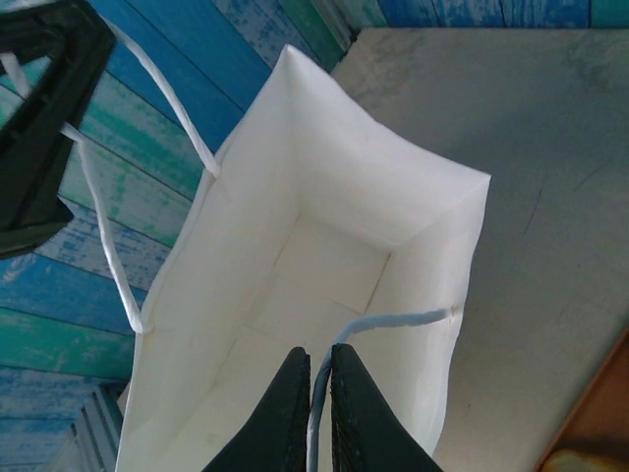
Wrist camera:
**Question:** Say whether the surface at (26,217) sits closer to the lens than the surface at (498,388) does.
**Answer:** Yes

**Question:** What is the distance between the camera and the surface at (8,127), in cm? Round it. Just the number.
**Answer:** 12

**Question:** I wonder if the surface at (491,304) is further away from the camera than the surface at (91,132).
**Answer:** No

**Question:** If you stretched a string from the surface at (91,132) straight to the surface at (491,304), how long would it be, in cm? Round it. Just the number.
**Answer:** 50

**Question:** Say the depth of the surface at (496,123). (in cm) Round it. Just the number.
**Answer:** 41

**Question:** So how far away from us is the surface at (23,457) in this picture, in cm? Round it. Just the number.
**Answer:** 59

